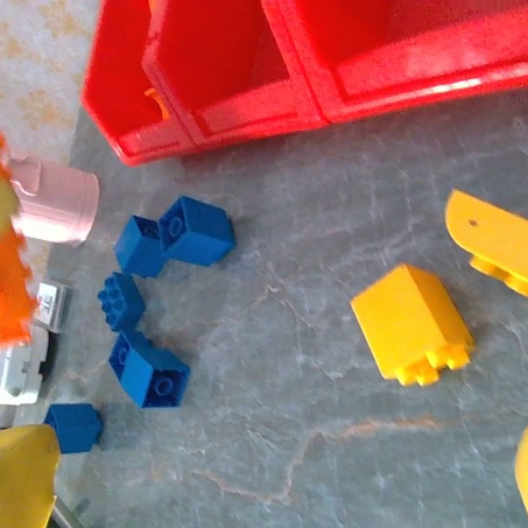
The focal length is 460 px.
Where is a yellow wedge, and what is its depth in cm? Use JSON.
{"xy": [413, 321], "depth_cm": 18.5}
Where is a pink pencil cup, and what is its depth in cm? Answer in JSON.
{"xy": [55, 201], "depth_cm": 48.4}
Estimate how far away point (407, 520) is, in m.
0.205
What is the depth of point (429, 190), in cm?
22.6
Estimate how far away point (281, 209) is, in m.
0.299
